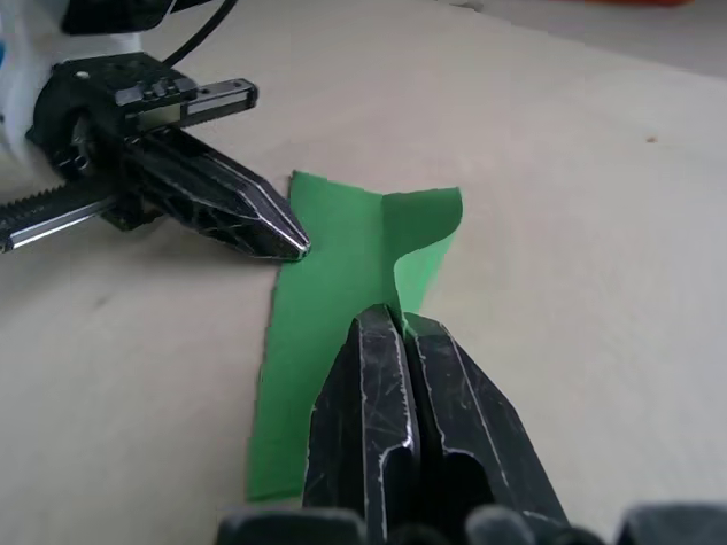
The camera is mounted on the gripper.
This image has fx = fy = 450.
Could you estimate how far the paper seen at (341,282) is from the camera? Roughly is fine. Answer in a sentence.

It's roughly 6 in from the lens.

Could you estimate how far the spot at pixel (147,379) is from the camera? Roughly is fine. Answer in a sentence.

It's roughly 5 in from the lens.

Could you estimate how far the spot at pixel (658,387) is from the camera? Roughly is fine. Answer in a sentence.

It's roughly 4 in from the lens.

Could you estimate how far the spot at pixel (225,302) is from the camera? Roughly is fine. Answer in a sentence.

It's roughly 6 in from the lens.

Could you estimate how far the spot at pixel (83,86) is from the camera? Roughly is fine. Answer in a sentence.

It's roughly 6 in from the lens.

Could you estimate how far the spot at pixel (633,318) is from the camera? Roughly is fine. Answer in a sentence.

It's roughly 5 in from the lens.

